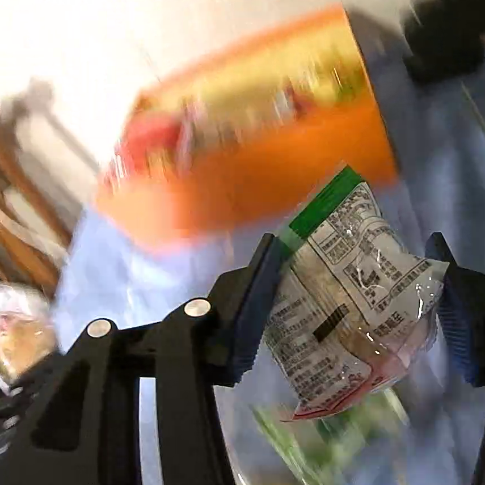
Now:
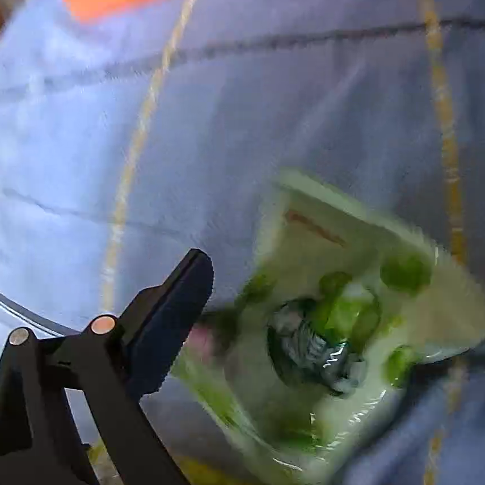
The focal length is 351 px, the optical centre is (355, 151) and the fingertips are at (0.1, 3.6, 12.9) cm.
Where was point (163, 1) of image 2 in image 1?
[208, 239]
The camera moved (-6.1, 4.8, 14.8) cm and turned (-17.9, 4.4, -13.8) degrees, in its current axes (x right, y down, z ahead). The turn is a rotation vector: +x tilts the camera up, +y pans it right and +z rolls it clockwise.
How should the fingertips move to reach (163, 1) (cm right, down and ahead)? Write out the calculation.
Same point in image 1: (208, 239)
Lens distortion: too large to triangulate
Depth ≈ 20.5 cm
Right of the camera ≈ -13.6 cm
Down from the camera ≈ -10.6 cm
Offset = (right, down, depth) - fingertips = (-13.6, -10.6, 20.5) - (0.1, 3.6, 12.9) = (-13.7, -14.2, 7.6) cm
Would closing now pinch that exact spot? no
